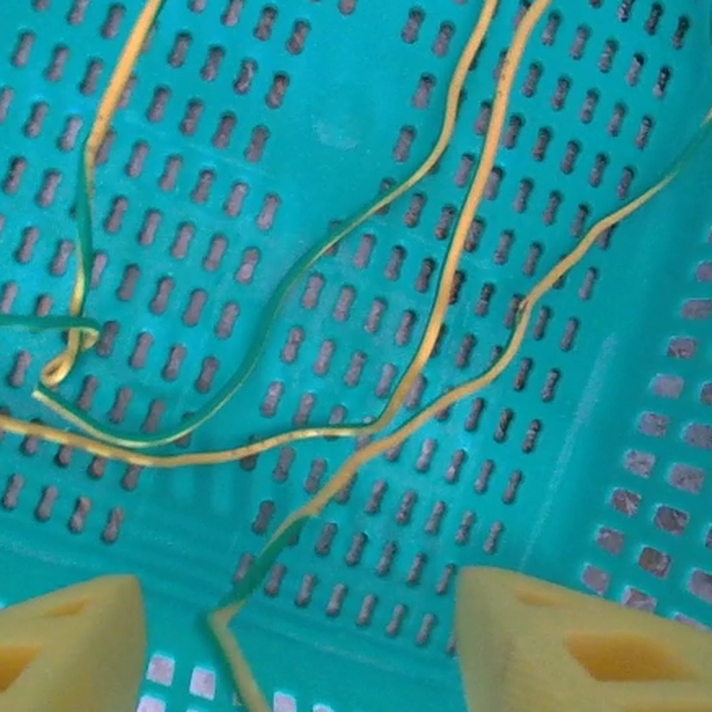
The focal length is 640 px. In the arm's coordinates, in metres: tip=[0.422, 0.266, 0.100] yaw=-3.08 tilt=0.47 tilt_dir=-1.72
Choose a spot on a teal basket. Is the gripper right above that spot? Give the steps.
Teal basket: pixel (634, 465)
Spot straight below the gripper: (268, 500)
Offset right in the image ~ 0.098 m
Offset up in the image ~ 0.008 m
Image right, in the arm's axes = (cos(yaw), sin(yaw)) = (cos(-3.08), sin(-3.08)) = (-0.998, -0.062)
Image up, in the arm's axes = (-sin(yaw), cos(yaw)) = (0.062, -0.998)
Move = offset right * image right + offset up * image up = 0.098 * (-0.998, -0.062) + 0.008 * (0.062, -0.998) = (-0.097, -0.014) m
Goal = tip + move = (0.422, 0.266) + (-0.097, -0.014) = (0.325, 0.252) m
Distance to move = sqrt((-0.097)**2 + (-0.014)**2) = 0.098 m
Lined up (within 0.02 m)? 0.098 >= 0.02, so no
